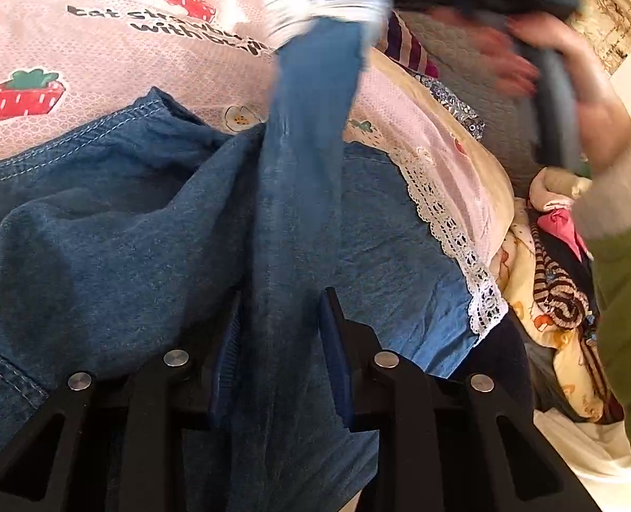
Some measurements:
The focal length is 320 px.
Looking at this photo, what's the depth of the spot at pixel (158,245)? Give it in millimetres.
89
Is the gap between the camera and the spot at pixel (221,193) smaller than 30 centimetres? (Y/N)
Y
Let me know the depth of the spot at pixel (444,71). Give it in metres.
1.124
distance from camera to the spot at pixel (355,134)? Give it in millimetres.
295
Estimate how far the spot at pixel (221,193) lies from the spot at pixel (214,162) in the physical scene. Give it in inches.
0.7
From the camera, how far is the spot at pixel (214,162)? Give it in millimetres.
127
